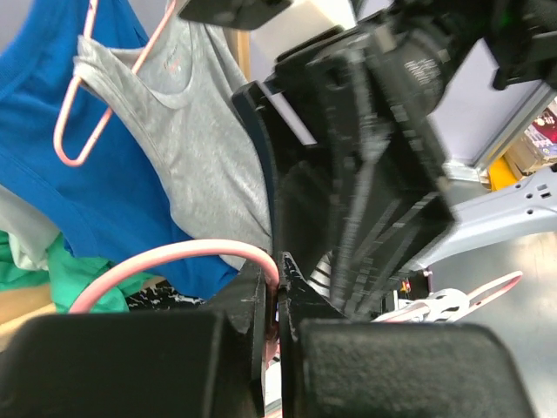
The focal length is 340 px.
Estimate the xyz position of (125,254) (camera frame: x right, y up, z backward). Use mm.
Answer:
(-188, -52, -413)

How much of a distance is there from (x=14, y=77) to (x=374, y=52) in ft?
0.942

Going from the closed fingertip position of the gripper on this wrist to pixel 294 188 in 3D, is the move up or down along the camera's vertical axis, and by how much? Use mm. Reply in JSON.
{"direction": "up", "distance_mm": 32}

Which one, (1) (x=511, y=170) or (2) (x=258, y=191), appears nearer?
(2) (x=258, y=191)

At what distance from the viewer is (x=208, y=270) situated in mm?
528

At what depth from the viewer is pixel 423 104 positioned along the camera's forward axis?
154 mm

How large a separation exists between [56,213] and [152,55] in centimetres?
18.1

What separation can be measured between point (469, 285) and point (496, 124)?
32.2 centimetres

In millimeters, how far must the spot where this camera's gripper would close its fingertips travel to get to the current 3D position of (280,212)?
37

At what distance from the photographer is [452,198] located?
69.7 centimetres

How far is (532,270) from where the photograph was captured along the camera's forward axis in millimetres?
616

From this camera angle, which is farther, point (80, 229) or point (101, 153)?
point (101, 153)

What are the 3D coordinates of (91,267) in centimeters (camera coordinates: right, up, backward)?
(-27.3, -8.1, -48.9)

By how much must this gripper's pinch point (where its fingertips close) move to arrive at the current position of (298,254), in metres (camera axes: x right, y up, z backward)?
(0.012, -0.003, -0.032)

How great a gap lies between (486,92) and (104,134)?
0.631 meters

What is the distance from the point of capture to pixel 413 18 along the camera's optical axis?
6.98 inches

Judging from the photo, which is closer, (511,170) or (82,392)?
(82,392)

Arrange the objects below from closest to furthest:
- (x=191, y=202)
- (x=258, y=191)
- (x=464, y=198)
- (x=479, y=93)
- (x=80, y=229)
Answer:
(x=80, y=229) → (x=191, y=202) → (x=258, y=191) → (x=479, y=93) → (x=464, y=198)

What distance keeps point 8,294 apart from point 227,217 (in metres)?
0.377

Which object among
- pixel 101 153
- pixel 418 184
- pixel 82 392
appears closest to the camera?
pixel 82 392

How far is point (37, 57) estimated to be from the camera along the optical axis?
28.4 centimetres

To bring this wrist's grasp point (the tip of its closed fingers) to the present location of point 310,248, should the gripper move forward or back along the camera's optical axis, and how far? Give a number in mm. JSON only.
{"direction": "forward", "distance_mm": 36}

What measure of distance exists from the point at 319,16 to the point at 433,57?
68mm

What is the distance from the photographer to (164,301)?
55.4 centimetres

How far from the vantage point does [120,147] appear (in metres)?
0.414

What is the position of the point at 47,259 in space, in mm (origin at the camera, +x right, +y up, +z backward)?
(-342, -69, -494)

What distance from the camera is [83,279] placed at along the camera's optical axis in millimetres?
477
